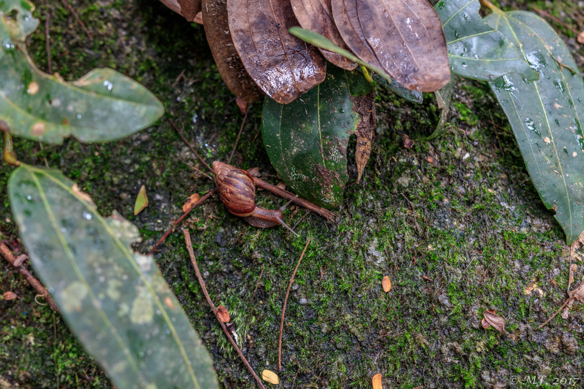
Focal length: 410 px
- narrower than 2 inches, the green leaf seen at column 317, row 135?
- no
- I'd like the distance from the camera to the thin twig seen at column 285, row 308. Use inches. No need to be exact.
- 9 inches
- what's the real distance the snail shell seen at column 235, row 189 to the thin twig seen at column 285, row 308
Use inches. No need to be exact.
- 3 inches
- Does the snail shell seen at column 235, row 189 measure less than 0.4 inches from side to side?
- no
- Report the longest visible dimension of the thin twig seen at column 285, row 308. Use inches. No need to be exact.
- 3 inches
